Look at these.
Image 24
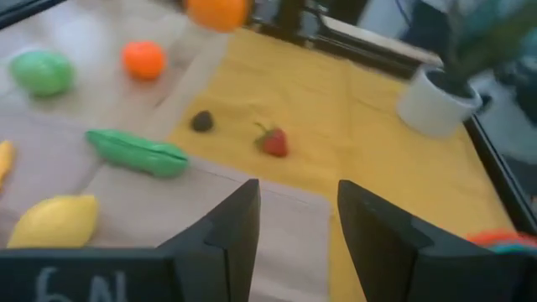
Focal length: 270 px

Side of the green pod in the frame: left.
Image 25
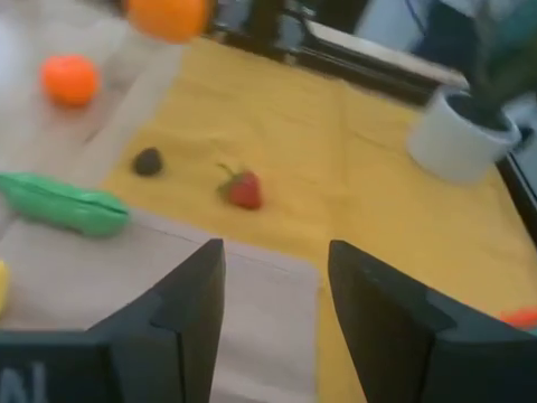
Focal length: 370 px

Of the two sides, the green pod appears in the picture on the left.
